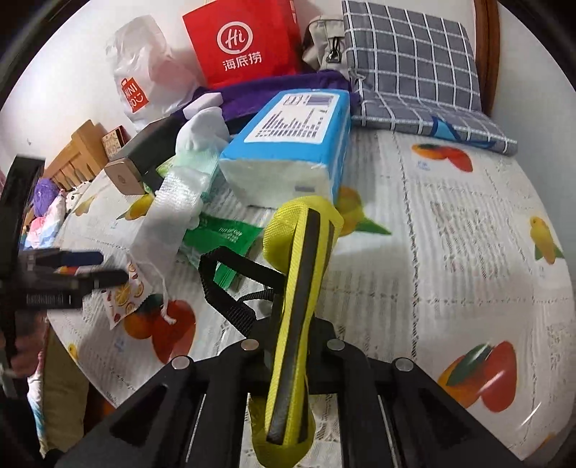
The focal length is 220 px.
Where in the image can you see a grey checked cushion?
(413, 61)

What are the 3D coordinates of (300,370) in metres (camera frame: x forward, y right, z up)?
(0.061, 0.002, -0.039)

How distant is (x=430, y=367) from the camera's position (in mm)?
100

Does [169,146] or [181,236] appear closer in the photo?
[181,236]

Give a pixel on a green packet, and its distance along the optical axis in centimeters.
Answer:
(223, 237), 16.9 centimeters

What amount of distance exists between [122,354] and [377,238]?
0.769ft

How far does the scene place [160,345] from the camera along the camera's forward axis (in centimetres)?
13.5

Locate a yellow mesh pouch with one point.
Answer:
[299, 273]

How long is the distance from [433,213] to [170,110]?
23.13 inches

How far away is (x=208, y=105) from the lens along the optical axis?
37.0cm

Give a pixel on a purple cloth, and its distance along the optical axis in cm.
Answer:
[273,86], 39.0 cm

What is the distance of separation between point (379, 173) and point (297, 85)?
326mm

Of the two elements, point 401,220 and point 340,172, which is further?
point 340,172

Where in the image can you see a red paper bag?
[245,43]

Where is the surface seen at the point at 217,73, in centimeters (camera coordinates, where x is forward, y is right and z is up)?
(38.8, -17.9, 40.8)

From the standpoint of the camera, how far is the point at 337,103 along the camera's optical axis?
186 mm

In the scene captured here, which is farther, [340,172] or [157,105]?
[157,105]

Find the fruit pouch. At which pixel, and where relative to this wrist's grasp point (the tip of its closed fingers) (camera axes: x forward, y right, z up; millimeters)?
(126, 291), offset (36, -161, -8)

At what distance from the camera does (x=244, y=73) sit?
38.5cm

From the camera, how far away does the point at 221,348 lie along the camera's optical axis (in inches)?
5.16

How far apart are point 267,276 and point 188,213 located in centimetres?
10.5

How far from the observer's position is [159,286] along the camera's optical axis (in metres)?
0.165

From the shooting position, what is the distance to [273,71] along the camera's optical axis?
0.373 meters
